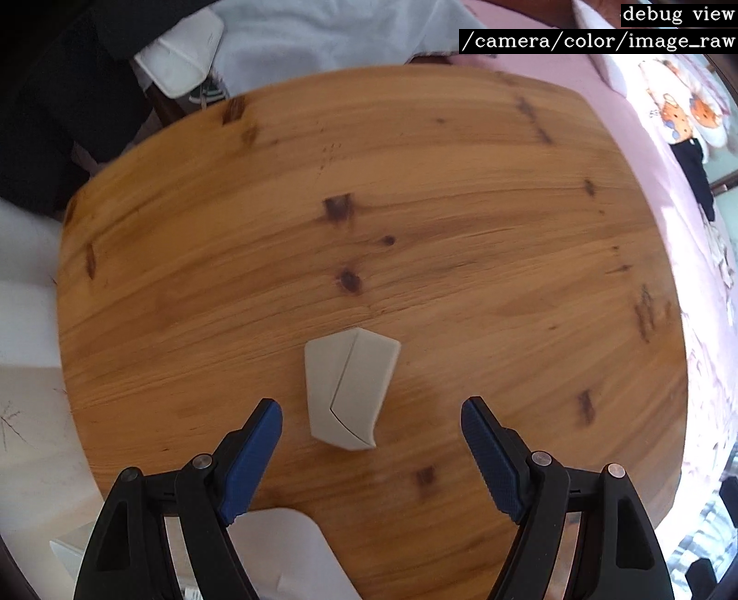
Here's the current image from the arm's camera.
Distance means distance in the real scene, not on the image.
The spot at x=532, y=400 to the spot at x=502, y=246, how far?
100mm
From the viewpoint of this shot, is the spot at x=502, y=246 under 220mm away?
yep
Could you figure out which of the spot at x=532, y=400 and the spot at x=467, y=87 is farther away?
the spot at x=467, y=87
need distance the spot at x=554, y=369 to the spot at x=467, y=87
243mm
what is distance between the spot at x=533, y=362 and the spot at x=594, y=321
54mm
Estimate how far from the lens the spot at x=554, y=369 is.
147mm
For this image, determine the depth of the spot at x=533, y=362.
152mm
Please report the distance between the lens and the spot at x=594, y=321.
143mm
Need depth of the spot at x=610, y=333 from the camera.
138mm
